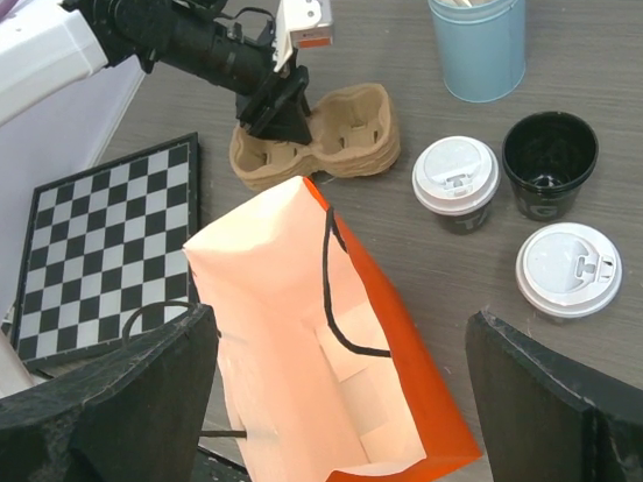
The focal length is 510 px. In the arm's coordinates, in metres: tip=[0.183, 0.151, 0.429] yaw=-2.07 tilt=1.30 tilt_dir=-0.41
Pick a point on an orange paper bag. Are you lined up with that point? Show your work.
Orange paper bag: pixel (388, 409)
Where the gripper would land if lowered vertically: (470, 435)
Error right in the picture ≈ -0.086 m
Error up in the picture ≈ 0.030 m
Picture right, in the arm's axes = (cos(yaw), sin(yaw)) = (cos(-2.07), sin(-2.07)) = (-0.479, -0.878)
Picture up, in the arm's axes = (-sin(yaw), cos(yaw)) = (0.878, -0.479)
Move = error right * picture right + error up * picture up = -0.086 * (-0.479, -0.878) + 0.030 * (0.878, -0.479) = (0.068, 0.061) m
Target = tip + move = (0.183, 0.151) + (0.068, 0.061) = (0.251, 0.212) m
Length of the move = sqrt(0.068^2 + 0.061^2) = 0.091 m
Lined up (within 0.02 m)? 0.091 >= 0.02, so no
